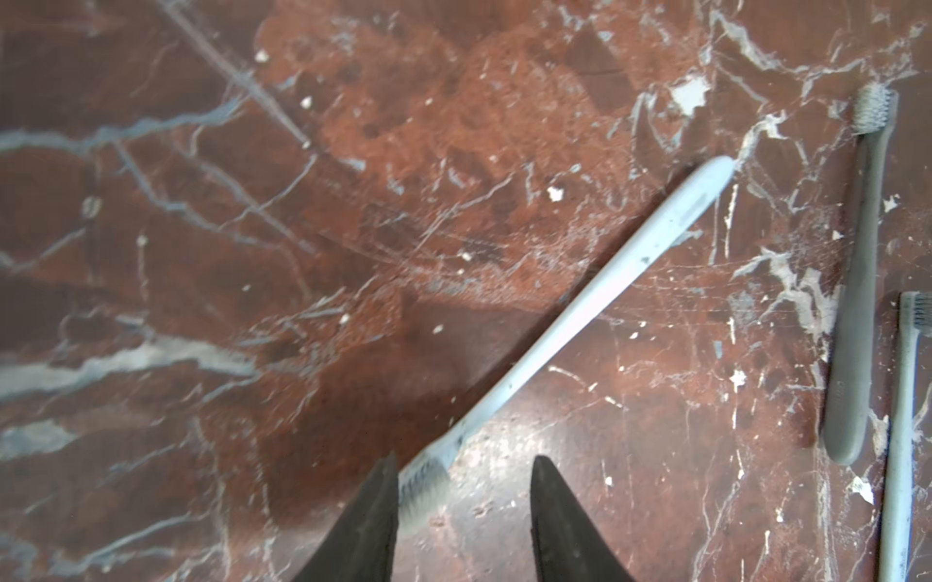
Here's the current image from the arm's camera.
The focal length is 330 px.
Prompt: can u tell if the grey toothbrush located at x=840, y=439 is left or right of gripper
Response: right

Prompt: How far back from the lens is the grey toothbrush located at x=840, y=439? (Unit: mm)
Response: 170

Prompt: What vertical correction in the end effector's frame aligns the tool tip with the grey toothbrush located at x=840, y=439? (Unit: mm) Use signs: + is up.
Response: -54

